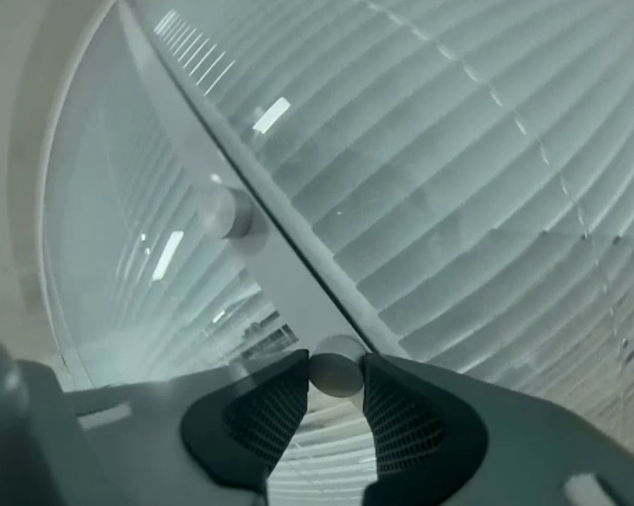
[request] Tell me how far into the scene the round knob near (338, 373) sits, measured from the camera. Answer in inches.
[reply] 4.1
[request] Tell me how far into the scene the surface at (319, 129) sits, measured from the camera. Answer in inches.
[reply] 4.3
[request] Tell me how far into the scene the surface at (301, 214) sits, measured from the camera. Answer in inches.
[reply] 4.9
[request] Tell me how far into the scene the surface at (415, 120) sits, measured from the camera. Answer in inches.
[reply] 3.6
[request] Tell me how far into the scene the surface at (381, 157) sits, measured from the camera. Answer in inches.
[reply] 4.0
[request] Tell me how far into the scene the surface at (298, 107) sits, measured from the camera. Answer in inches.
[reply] 4.4
